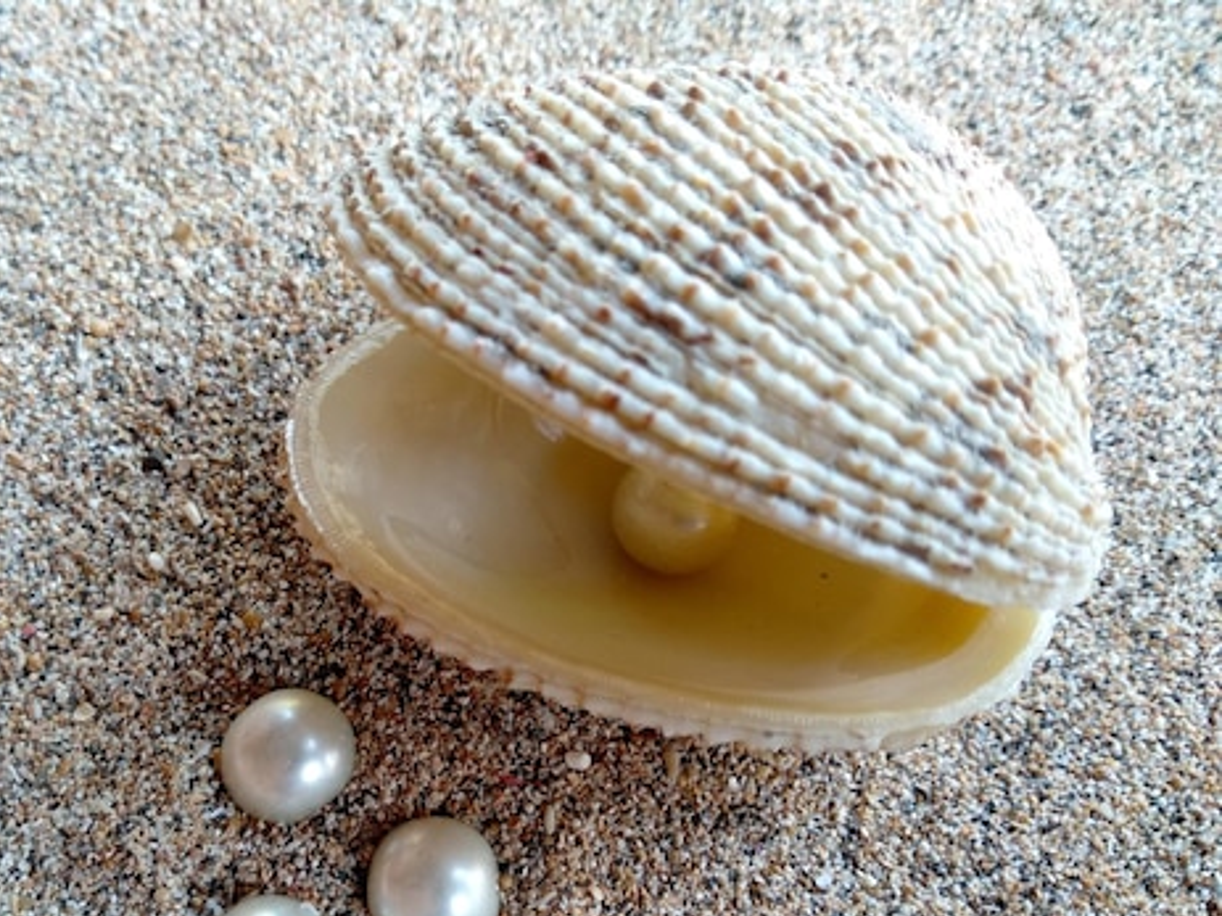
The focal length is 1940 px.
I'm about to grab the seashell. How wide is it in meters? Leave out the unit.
0.050
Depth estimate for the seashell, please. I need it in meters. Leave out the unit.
0.122
